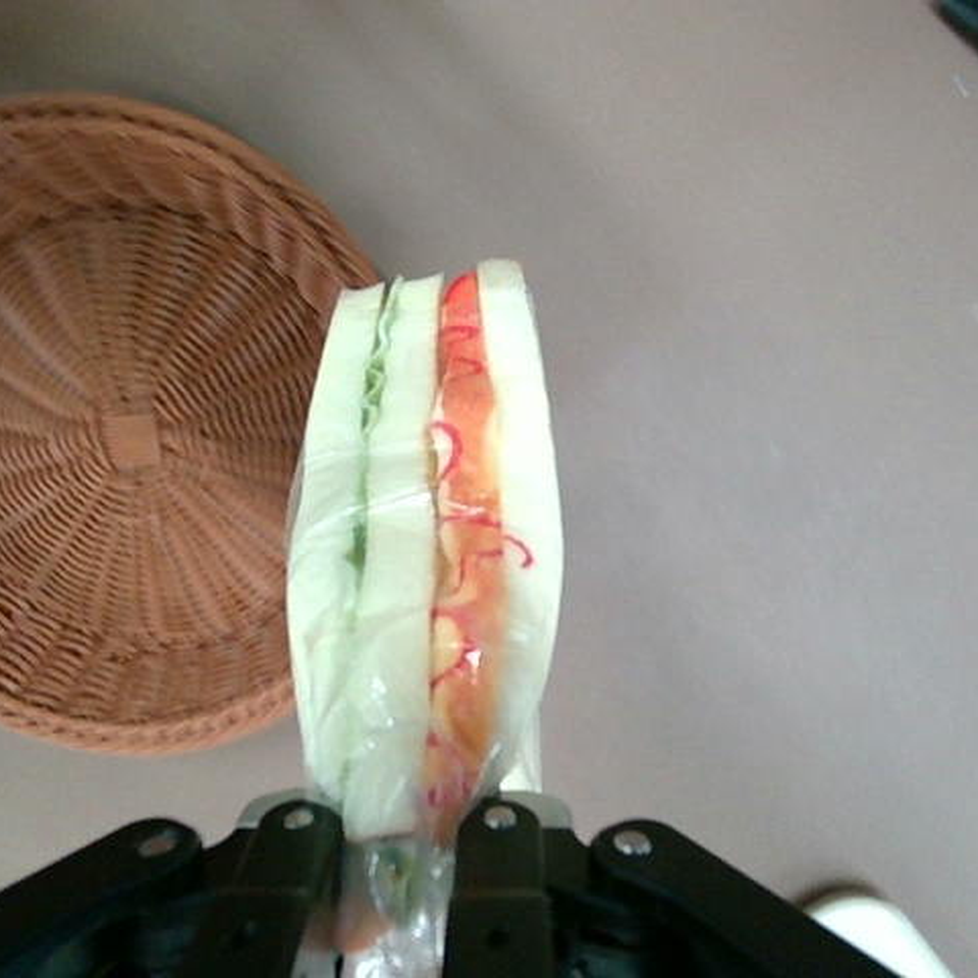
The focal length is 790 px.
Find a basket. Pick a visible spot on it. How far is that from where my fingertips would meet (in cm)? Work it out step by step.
Where the fingertips would meet: at (423, 752), depth ≈ 16.3 cm
Basket: at (80, 290), depth ≈ 37.2 cm
Ahead = object depth − fingertip depth = 37.2 − 16.3 = 20.9 cm
Right of the fingertips ≈ -17.8 cm
Down from the fingertips ≈ -15.2 cm
Total distance = √(ahead² + right² + down²) = √(20.9² + (-17.8)² + (-15.2)²) = 31.4 cm
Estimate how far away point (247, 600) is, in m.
0.399
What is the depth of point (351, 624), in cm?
13.2
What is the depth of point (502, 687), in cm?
13.0
